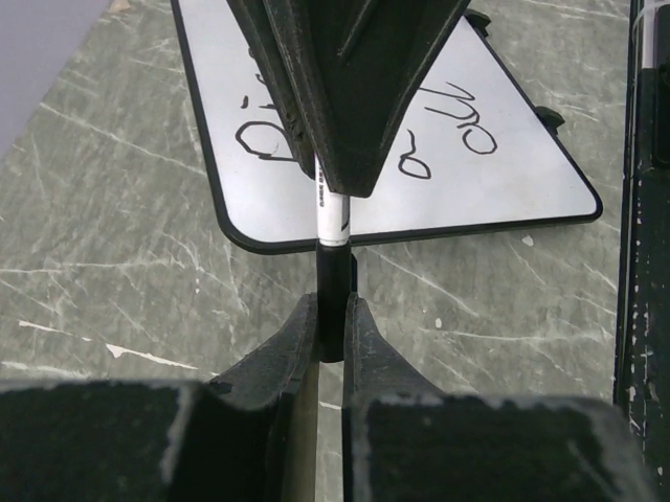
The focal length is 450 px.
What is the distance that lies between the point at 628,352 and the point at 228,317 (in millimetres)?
330

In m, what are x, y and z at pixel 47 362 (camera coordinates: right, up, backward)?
(-0.274, -0.107, -0.441)

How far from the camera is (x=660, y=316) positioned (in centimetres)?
33.0

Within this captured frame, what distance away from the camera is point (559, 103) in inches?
17.12

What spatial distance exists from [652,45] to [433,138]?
0.293 metres

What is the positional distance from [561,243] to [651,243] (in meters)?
0.069

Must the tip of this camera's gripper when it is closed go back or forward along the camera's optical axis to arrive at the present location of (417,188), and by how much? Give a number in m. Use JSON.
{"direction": "forward", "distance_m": 0.144}

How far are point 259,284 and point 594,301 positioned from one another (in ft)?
0.940

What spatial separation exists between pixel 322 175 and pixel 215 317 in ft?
1.057

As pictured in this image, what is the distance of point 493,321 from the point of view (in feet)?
1.180

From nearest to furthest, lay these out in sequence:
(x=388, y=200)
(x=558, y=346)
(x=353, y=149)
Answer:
1. (x=353, y=149)
2. (x=388, y=200)
3. (x=558, y=346)

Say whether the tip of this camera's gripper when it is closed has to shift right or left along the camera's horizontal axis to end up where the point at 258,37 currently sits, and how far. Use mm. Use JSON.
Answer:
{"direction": "left", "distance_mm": 21}

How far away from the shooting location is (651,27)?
0.447 meters

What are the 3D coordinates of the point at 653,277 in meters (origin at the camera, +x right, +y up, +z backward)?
(0.253, -0.021, -0.344)

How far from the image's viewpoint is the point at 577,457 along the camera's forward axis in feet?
0.105

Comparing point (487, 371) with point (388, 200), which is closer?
point (388, 200)

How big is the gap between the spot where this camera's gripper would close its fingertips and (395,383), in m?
0.072

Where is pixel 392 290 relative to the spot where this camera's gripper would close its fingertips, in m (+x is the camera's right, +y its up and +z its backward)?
(0.049, -0.016, -0.243)

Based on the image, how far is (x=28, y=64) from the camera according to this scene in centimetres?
60.4

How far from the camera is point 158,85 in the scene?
1.910ft

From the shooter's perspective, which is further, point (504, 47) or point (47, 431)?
point (504, 47)

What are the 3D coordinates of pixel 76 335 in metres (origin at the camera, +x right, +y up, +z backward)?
(-0.249, -0.082, -0.446)

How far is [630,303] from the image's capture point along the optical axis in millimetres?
340

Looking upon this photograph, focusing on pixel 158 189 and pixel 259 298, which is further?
pixel 158 189

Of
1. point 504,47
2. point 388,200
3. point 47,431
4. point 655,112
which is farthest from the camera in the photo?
point 504,47

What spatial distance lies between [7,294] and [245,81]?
0.375 m

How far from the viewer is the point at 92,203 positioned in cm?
51.8
